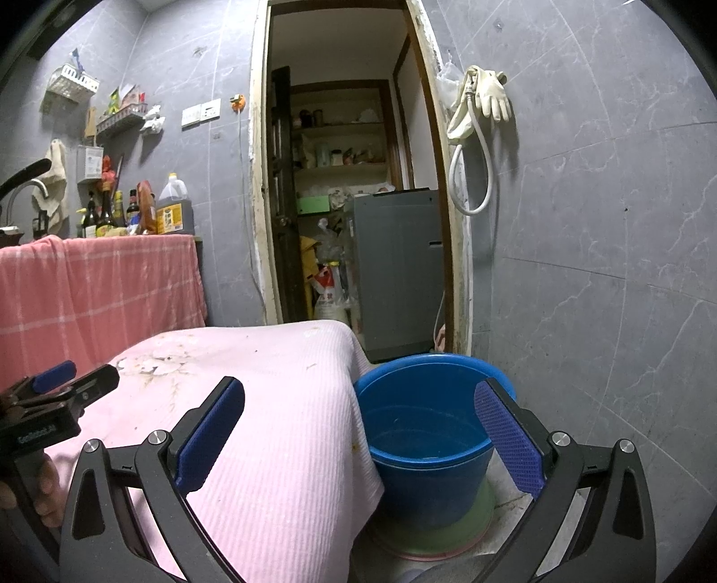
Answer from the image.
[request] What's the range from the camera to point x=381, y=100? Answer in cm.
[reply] 189.9 cm
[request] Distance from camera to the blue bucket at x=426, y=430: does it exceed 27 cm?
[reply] yes
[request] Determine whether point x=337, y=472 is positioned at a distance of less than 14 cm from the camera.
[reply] no
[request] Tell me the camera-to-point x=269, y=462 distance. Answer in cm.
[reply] 18.6 cm
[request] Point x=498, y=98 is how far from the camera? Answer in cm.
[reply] 58.7 cm
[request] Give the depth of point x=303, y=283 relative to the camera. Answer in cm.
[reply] 182.3 cm
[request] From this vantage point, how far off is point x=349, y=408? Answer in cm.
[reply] 28.3 cm
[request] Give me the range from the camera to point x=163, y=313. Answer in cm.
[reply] 61.2 cm
